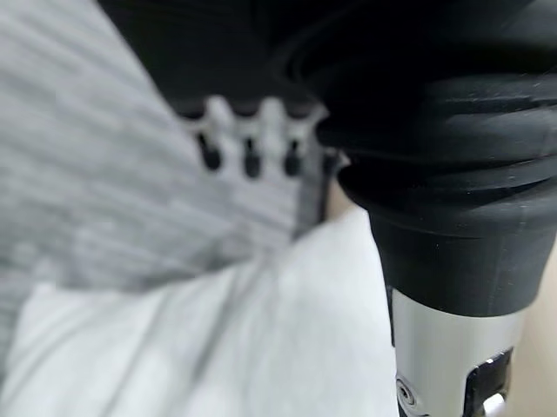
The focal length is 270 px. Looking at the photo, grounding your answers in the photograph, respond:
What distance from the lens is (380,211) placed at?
0.236 ft

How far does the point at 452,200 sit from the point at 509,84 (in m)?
0.024

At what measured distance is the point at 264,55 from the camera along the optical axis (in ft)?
0.242

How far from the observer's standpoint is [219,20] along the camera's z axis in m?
0.063

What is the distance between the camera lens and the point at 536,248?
0.245 feet

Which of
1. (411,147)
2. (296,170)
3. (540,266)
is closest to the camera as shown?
(411,147)

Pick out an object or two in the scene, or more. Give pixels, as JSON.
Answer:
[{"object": "cushion", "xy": [244, 348]}]

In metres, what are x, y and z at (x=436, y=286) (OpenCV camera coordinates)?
(0.044, 0.018, 0.078)

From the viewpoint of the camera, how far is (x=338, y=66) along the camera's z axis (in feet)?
0.198

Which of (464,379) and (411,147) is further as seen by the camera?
(464,379)

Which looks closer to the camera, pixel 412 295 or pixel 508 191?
pixel 508 191

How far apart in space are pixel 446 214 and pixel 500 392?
0.294 ft

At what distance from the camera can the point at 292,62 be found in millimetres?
68

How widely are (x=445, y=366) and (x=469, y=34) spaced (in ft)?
0.300

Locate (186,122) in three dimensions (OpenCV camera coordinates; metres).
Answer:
(-0.042, -0.044, 0.116)

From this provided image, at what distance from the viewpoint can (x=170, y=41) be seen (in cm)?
7.0

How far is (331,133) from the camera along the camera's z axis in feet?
0.231
